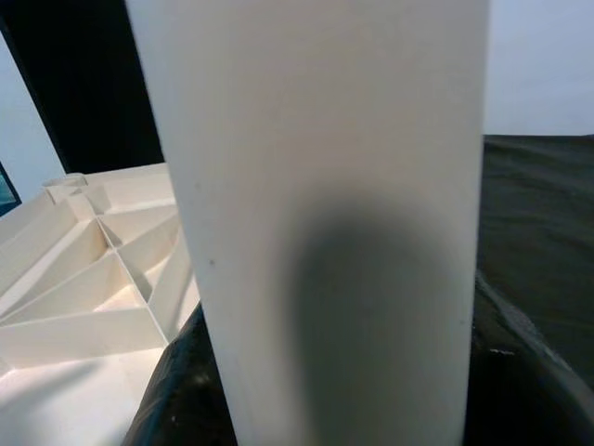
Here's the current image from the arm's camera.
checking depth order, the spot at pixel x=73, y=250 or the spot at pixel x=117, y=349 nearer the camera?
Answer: The spot at pixel x=117, y=349.
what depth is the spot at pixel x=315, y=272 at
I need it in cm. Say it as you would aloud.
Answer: Five centimetres.
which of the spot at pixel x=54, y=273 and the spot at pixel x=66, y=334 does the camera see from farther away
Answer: The spot at pixel x=54, y=273.
